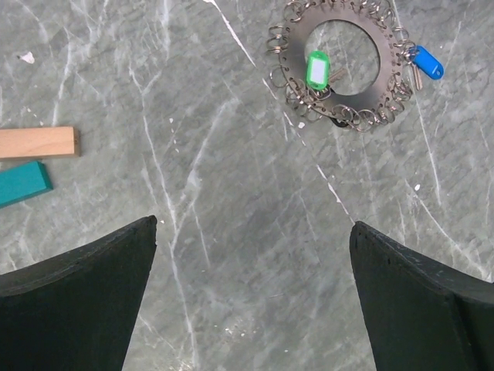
### Sweeping your eyes right to left across the picture, which one do you see second, the teal block at pixel (8, 187) or the blue key at pixel (426, 62)?
the teal block

### An arm moving in from the image's left side grabs the first object it reaches horizontally. Which is it, the blue key at pixel (426, 62) or the teal block at pixel (8, 187)?
the teal block

### Scanning the image from right to left, would you reach the green tag at pixel (317, 61) before or after the gripper?
before

